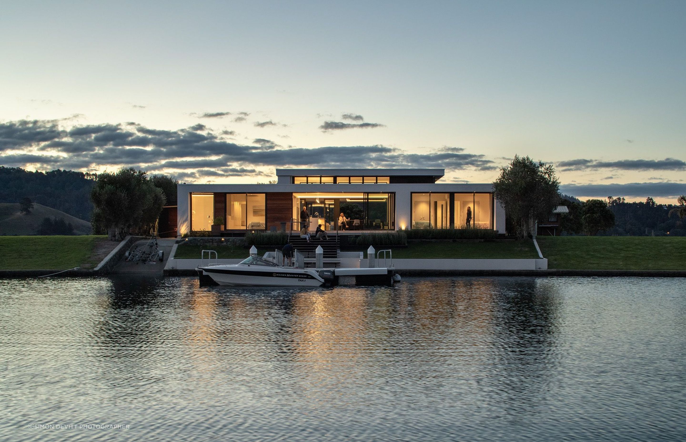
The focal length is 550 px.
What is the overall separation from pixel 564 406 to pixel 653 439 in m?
1.32

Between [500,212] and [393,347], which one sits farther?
[500,212]

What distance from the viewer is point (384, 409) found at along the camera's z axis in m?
7.63

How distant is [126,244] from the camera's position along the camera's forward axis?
34.3m

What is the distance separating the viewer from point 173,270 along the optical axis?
28281mm

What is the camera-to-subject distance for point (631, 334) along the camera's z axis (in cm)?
1288

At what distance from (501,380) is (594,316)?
7.76 meters

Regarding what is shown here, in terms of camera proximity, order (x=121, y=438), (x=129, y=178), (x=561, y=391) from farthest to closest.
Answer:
(x=129, y=178)
(x=561, y=391)
(x=121, y=438)

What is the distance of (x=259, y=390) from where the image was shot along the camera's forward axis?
8.50 m

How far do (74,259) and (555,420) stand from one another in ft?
97.5

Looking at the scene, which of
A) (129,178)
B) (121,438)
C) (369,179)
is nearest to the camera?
(121,438)

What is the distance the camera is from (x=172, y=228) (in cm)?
4656

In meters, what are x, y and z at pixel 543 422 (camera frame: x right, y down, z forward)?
(2.62, 2.63, 7.23)

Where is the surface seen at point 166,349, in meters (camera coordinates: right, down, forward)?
(-3.59, 2.62, 11.25)

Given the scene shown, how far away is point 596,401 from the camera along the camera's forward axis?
804 cm

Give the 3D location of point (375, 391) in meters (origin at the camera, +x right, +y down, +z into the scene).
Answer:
(0.50, 2.60, 8.44)

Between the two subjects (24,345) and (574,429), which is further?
(24,345)

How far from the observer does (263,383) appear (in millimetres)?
8867

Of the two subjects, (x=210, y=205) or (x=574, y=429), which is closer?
(x=574, y=429)

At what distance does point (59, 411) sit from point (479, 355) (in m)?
7.28

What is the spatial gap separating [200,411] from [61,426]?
1714mm

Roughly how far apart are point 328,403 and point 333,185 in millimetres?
31740

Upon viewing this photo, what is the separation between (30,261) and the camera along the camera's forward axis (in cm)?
3059
